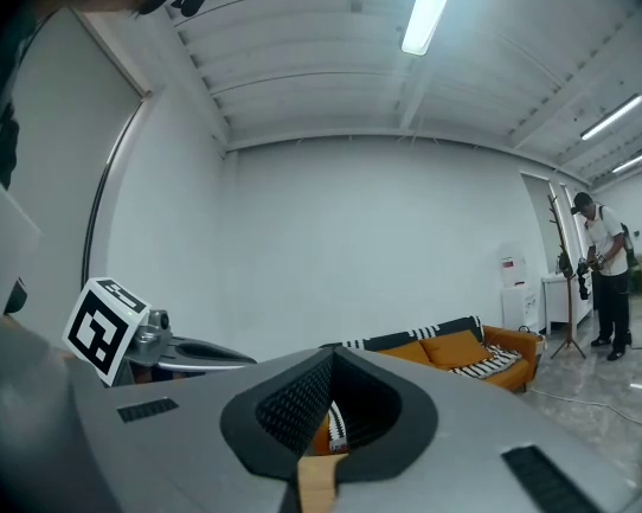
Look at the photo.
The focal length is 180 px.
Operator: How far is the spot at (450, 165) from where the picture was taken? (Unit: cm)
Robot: 175 centimeters
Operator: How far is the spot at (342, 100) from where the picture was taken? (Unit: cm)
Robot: 150 centimeters
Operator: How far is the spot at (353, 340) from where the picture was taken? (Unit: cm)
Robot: 144 centimeters
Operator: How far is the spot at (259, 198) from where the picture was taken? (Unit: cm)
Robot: 174 centimeters
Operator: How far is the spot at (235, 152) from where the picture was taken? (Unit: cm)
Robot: 181 centimeters
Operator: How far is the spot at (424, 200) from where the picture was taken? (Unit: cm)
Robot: 167 centimeters
